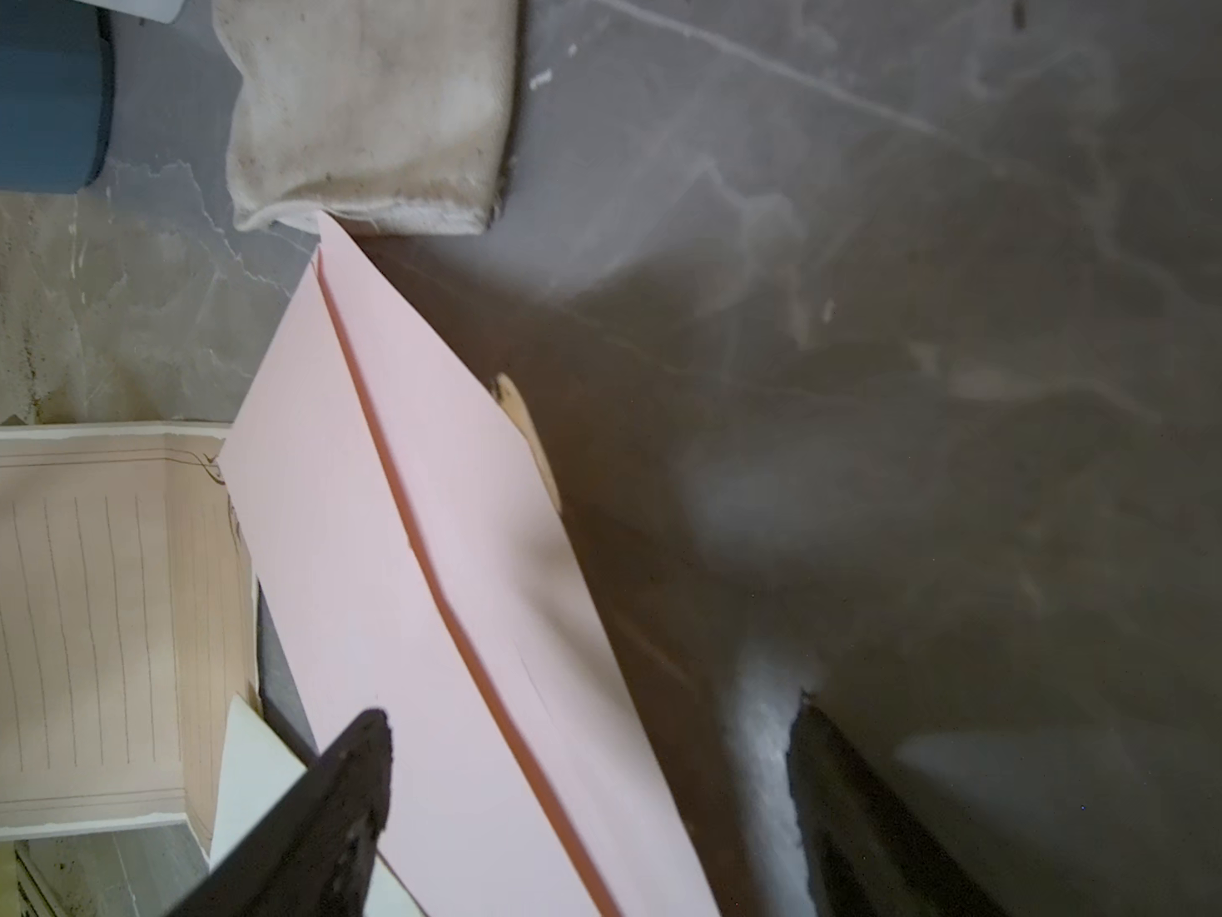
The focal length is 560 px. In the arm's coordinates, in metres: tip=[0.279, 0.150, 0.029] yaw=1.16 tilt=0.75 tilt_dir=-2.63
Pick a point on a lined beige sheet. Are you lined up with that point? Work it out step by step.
Lined beige sheet: at (97, 616)
Spot straight below the gripper: (657, 681)
Offset right in the picture ≈ -0.289 m
Offset up in the picture ≈ -0.046 m, after correcting for the viewing angle (in raw pixels, the point is above the landing spot)
Picture right, in the arm's axes = (cos(yaw), sin(yaw)) = (cos(1.16), sin(1.16)) = (0.399, 0.917)
Picture up, in the arm's axes = (-sin(yaw), cos(yaw)) = (-0.917, 0.399)
Move = offset right · picture right + offset up · picture up = -0.289 · (0.399, 0.917) + (-0.046) · (-0.917, 0.399) = (-0.073, -0.283) m
New position = tip + move = (0.279, 0.150) + (-0.073, -0.283) = (0.206, -0.133) m
Distance to move = √((-0.073)² + (-0.283)²) = 0.292 m
Lined up (within 0.02 m)? 0.292 ≥ 0.02, so no
